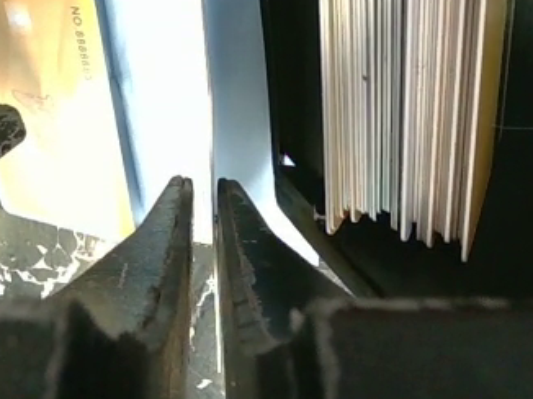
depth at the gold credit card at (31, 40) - 192 millimetres
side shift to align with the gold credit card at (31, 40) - Left by 53 millimetres
